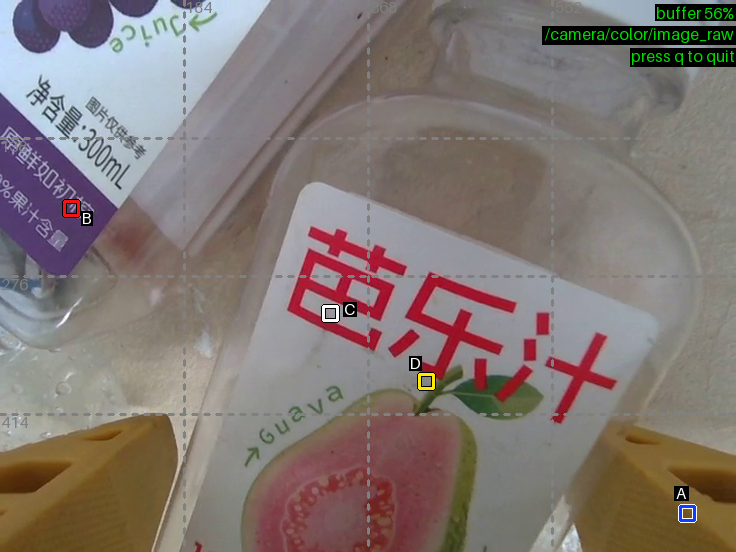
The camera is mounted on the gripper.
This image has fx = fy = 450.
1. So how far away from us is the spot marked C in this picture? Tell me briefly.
Approximately 62 millimetres.
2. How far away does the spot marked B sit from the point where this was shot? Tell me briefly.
It's roughly 73 millimetres from the lens.
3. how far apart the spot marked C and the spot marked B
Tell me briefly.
Approximately 47 millimetres.
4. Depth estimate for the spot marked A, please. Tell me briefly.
58 millimetres, roughly.
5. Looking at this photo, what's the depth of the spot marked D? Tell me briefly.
The camera is 61 millimetres from the spot marked D.
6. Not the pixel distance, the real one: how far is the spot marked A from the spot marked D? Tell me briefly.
Straight line: 37 millimetres.
